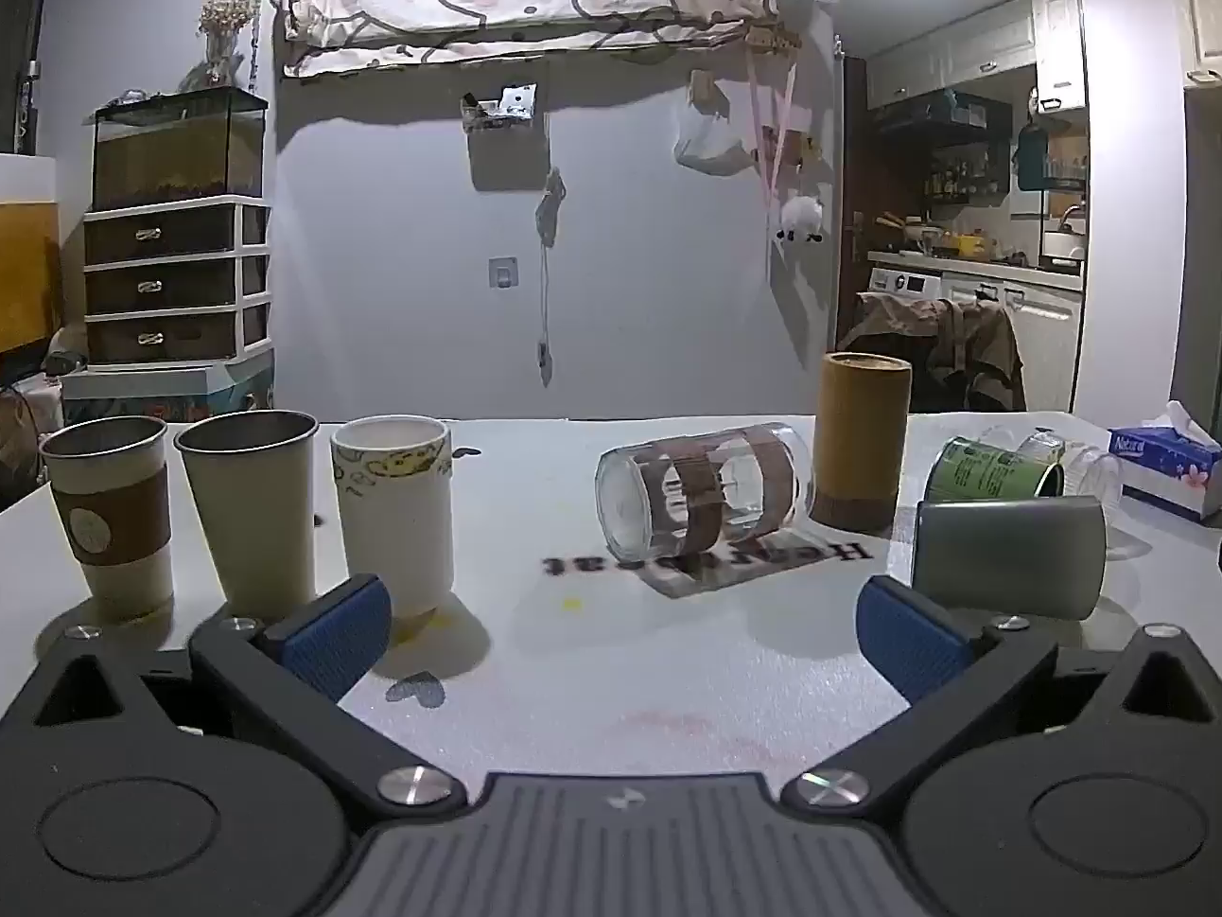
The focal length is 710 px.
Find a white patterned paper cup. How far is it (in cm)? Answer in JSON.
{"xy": [394, 511], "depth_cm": 33.0}
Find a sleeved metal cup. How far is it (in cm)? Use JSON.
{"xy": [113, 516], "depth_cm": 29.9}
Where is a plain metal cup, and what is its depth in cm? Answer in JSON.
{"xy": [251, 505], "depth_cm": 31.7}
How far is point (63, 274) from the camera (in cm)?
113.6
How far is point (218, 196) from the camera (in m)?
0.982
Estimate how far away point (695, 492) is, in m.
0.409
